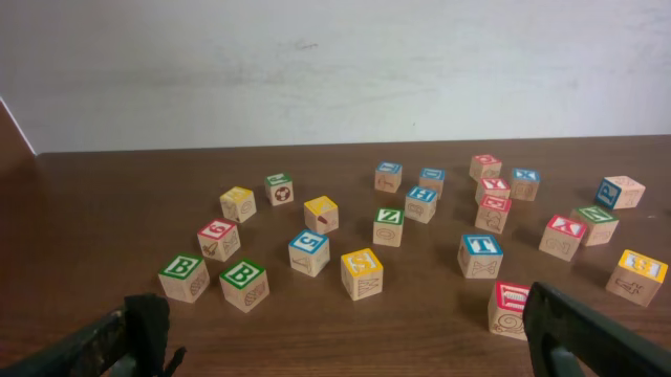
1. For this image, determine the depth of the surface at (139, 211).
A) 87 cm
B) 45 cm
B)
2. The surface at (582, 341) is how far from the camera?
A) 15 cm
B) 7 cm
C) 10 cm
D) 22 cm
B)
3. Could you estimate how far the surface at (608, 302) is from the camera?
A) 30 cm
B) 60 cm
A)
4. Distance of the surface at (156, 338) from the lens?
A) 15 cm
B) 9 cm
B)
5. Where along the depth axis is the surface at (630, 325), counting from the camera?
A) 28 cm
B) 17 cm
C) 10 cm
A)
